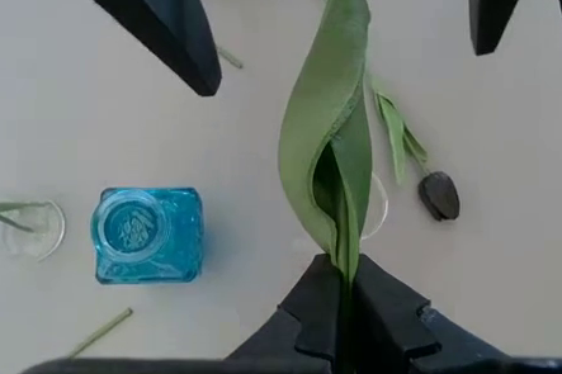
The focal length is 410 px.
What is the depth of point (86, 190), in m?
0.37
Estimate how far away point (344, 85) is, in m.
0.09
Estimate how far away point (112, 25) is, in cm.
40.0
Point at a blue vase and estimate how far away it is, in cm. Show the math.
Location: (149, 235)
Edge pixels: (91, 235), (203, 235)
Span in the image = 203 - 91 = 112 px
Physical span ≈ 7.2 cm
Distance from the camera = focal length · physical span / span in the image = 410 · 7.2 / 112 = 26.4 cm
